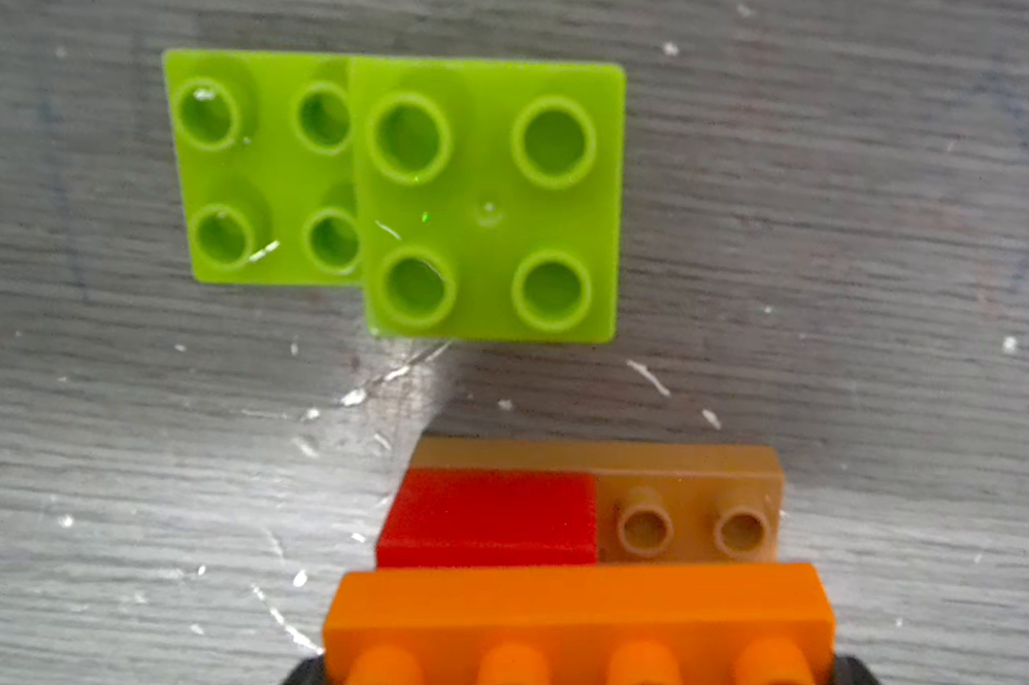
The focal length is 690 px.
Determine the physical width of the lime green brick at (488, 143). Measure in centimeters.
About 3.0 centimeters across.
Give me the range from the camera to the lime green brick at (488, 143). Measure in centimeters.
I'd say 7.7 centimeters.
